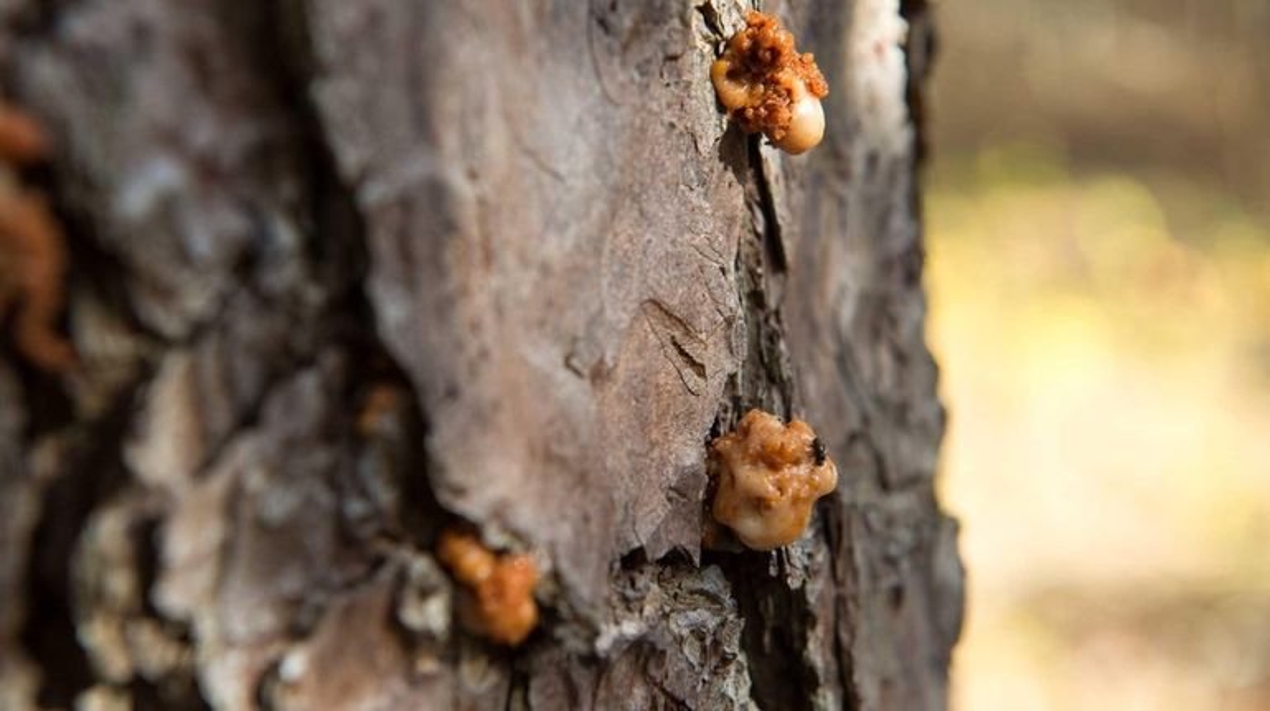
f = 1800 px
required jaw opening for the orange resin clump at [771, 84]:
1.6 cm
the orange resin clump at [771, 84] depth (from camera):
28.0 cm
